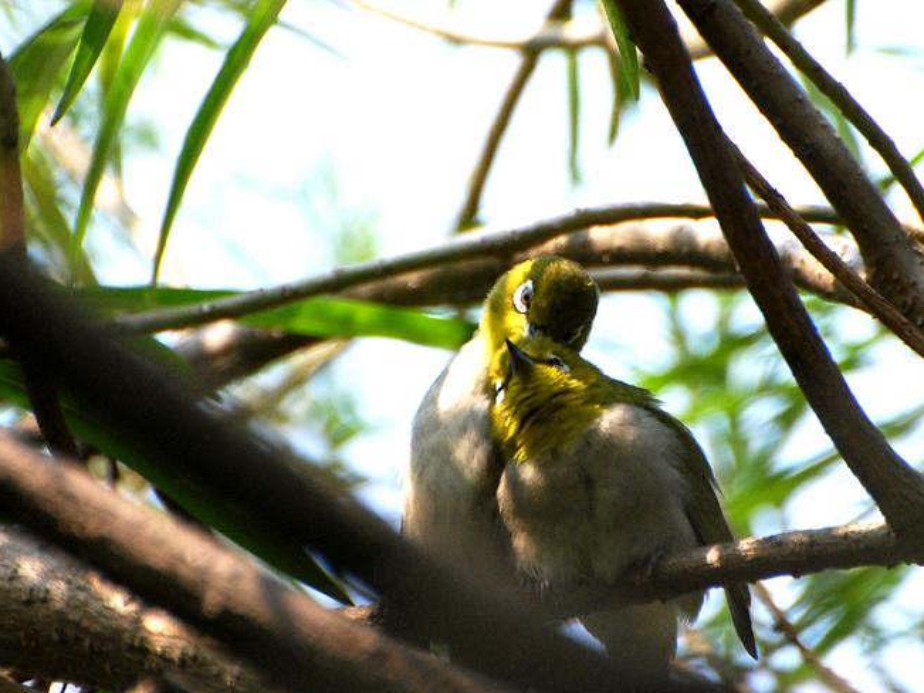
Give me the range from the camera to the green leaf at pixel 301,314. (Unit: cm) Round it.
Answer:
54
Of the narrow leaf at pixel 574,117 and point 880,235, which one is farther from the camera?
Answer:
narrow leaf at pixel 574,117
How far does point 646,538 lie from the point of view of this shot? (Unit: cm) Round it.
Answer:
60
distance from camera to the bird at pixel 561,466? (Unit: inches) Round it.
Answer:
24
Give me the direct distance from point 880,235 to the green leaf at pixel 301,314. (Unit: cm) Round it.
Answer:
15
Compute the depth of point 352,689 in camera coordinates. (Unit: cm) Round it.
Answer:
31
